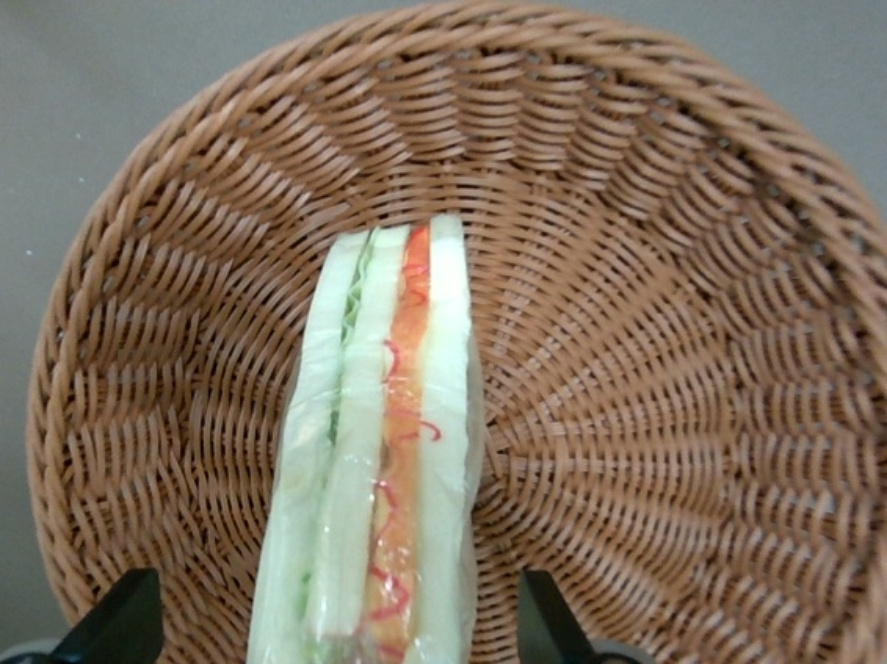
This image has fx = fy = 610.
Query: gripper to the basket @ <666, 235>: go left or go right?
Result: I'm going with right.
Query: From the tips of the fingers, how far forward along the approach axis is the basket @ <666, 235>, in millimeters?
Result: Approx. 70 mm.
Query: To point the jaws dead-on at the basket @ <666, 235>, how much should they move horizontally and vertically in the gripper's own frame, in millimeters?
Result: Move 112 mm to the right and 95 mm up.
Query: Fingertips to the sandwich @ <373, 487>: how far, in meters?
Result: 0.033 m from the fingertips.
